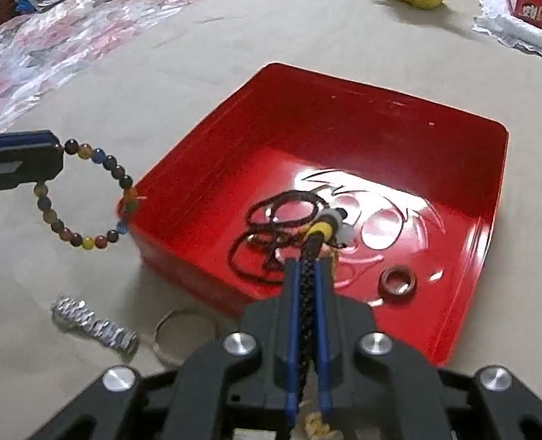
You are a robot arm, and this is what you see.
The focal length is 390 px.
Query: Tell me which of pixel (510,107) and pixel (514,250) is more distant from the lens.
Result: Pixel (510,107)
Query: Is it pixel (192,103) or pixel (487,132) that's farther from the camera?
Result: Pixel (192,103)
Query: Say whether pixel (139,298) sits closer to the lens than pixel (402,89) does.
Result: Yes
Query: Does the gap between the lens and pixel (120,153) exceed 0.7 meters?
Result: No
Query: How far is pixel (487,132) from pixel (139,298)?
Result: ~0.329 meters
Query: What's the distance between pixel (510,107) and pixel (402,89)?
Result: ~0.144 meters
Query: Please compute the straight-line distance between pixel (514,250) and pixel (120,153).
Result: ~0.421 meters
